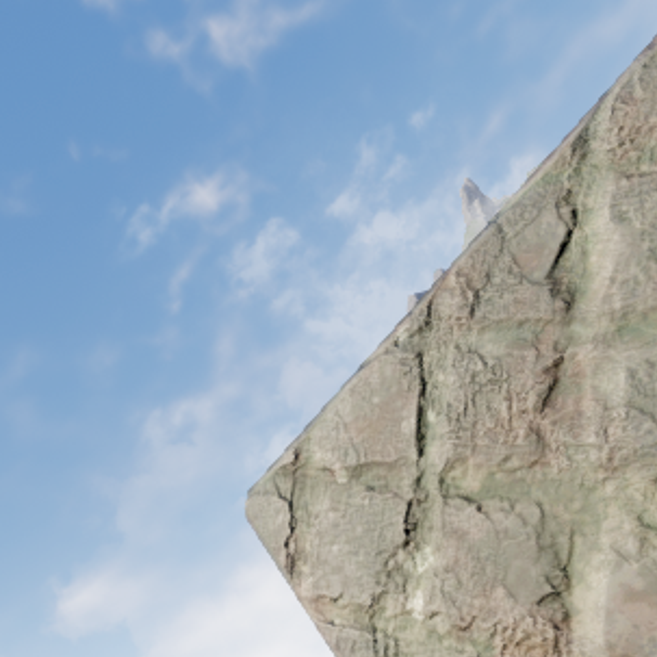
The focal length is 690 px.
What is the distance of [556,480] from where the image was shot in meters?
1.13

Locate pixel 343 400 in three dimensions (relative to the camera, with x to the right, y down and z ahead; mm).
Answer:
(26, 153, 1381)

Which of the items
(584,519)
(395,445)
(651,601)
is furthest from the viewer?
(395,445)

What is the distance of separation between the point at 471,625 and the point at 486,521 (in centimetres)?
18

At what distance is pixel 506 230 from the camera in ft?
4.20

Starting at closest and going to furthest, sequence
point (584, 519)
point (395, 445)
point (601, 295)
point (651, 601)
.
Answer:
point (651, 601)
point (584, 519)
point (601, 295)
point (395, 445)

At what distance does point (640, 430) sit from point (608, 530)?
0.16 meters

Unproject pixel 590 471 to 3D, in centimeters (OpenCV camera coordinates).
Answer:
(41, 23, 111)

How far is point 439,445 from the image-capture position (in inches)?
49.3

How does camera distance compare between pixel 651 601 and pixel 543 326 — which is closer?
pixel 651 601

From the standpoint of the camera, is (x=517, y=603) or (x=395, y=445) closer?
(x=517, y=603)

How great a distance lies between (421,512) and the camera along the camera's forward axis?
124cm

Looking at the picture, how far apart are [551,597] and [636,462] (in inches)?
9.7

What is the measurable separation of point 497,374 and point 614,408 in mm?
195

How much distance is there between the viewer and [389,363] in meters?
1.34

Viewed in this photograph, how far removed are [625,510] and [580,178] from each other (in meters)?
0.54

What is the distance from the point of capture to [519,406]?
1.19m

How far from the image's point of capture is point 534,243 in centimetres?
125

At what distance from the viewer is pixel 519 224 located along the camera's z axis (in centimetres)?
127

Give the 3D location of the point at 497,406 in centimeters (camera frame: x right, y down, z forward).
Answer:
(28, 14, 121)

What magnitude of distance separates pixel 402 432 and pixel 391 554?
23 cm

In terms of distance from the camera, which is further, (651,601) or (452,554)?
(452,554)

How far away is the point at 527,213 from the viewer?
1264mm
